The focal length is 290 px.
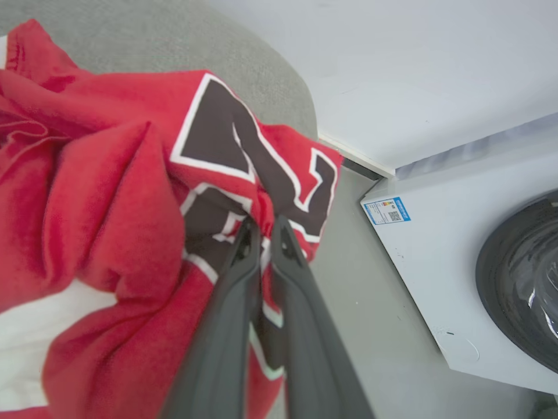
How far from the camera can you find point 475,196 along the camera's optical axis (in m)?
0.700

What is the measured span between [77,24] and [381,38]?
428 mm

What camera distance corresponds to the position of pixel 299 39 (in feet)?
1.487

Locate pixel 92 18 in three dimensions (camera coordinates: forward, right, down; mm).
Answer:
(177, -125, -129)

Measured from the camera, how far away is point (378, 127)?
65.4 centimetres

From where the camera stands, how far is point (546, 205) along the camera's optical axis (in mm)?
588

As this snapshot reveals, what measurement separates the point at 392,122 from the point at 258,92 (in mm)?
469

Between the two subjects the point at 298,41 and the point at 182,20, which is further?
the point at 298,41

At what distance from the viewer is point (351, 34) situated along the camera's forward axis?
1.450 feet

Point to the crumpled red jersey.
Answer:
(66,192)

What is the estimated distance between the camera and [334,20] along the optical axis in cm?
42.2

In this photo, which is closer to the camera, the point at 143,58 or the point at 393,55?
the point at 143,58

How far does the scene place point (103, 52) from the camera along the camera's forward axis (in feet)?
0.575

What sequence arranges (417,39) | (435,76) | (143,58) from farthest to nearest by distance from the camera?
(435,76) → (417,39) → (143,58)

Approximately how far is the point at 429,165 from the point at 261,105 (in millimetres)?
659

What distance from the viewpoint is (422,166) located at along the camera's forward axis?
0.784 metres

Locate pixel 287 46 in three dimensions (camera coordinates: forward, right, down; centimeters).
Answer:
(46.8, 1.3, -27.1)

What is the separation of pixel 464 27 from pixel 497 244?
0.456 meters
